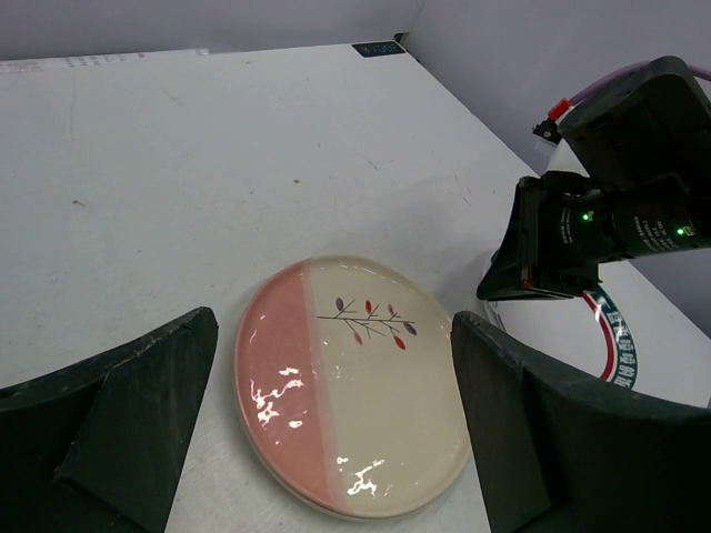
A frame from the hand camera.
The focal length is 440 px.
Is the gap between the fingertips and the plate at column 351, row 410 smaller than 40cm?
yes

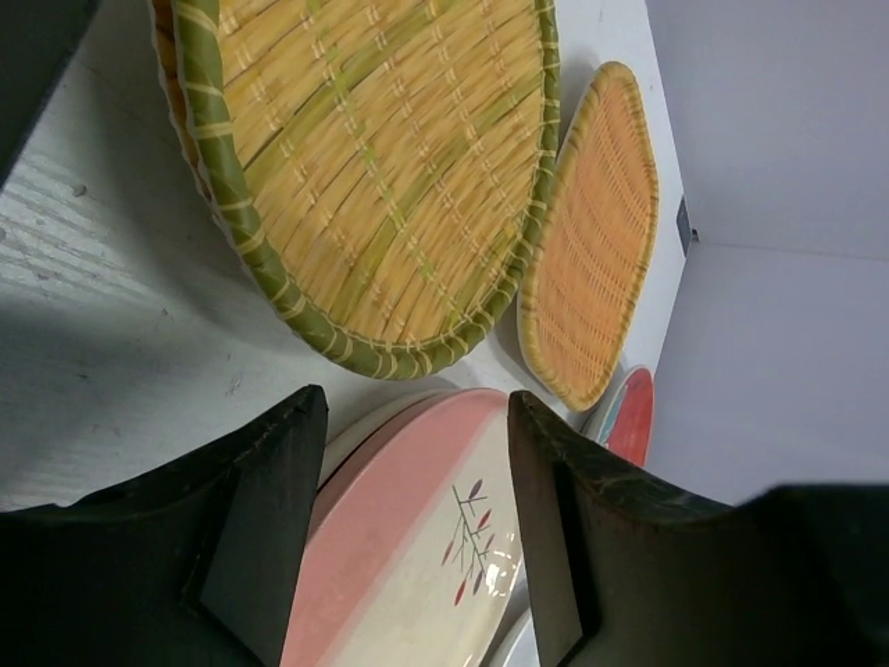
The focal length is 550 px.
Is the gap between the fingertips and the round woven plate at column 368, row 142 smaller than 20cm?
yes

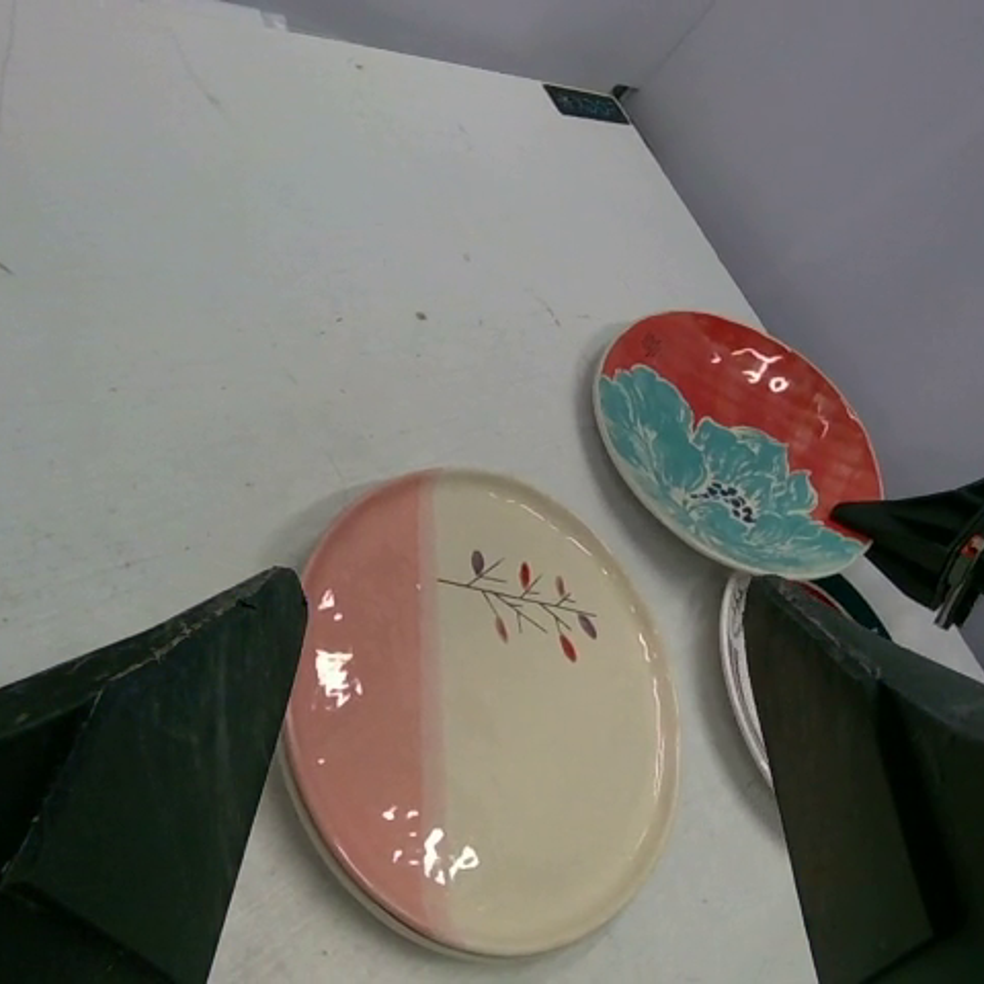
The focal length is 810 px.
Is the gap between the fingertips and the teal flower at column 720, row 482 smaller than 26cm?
no

